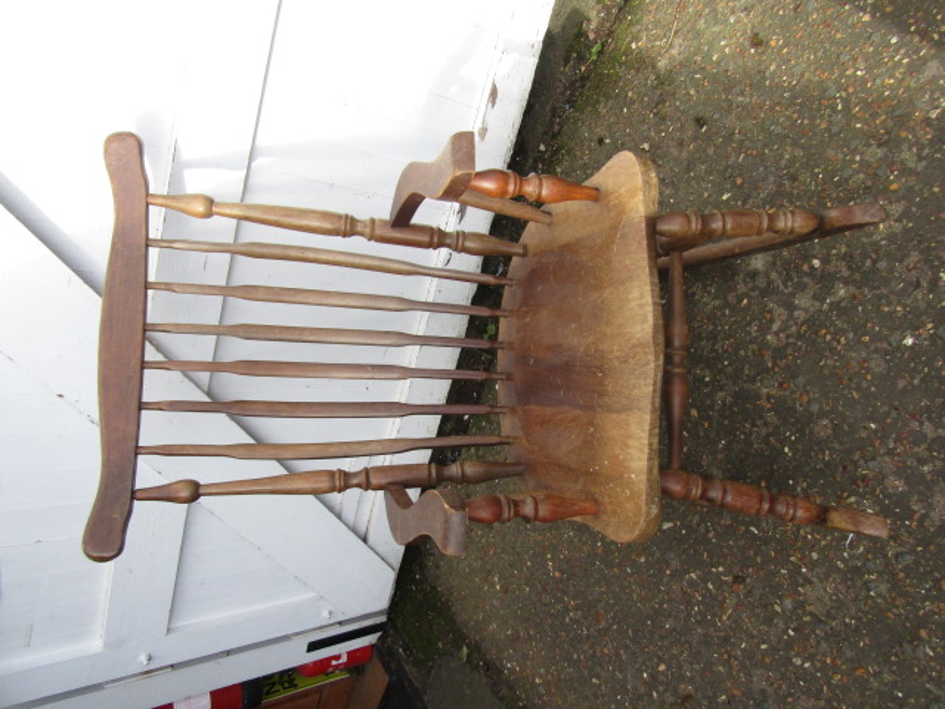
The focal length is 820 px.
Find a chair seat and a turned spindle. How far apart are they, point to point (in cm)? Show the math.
Chair seat: pixel (589, 353), depth ≈ 109.0 cm
Turned spindle: pixel (335, 482), depth ≈ 104.7 cm
Difference across the image ≈ 36.7 cm
Depth difference = 109.0 − 104.7 = 4.3 cm
Distance = √(difference across the image² + depth difference²) = √(36.7² + 4.3²) = 37.0 cm
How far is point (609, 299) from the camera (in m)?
1.06
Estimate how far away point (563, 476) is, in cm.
113.3
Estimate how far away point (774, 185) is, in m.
1.29
